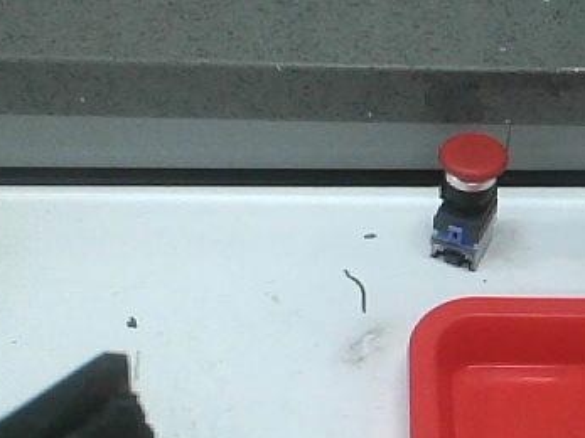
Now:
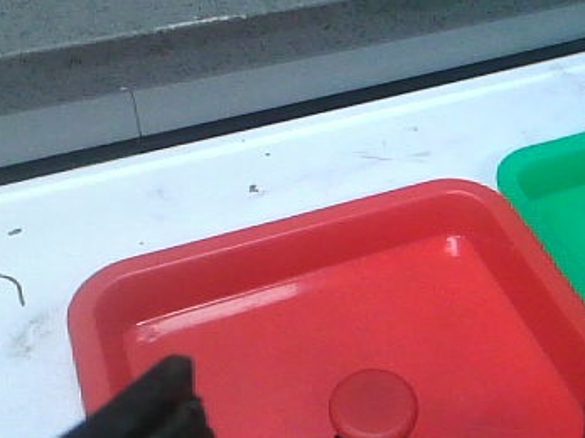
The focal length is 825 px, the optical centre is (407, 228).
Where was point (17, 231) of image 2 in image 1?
[372, 236]
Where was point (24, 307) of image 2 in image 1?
[364, 314]
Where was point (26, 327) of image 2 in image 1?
[362, 336]
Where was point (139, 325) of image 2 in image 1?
[470, 368]
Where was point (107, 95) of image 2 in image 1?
[488, 123]
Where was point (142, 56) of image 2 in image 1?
[537, 93]
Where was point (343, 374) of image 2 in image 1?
out of view
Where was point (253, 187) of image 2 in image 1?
out of view
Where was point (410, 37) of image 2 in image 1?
out of view
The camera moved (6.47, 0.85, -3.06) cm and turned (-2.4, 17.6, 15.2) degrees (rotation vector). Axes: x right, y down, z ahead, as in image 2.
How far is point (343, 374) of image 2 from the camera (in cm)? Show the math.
Same point in image 1: out of view, so can't triangulate
Estimated depth ≈ 44.7 cm
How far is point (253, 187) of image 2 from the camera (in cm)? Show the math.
Same point in image 1: out of view, so can't triangulate
Estimated depth ≈ 54.9 cm
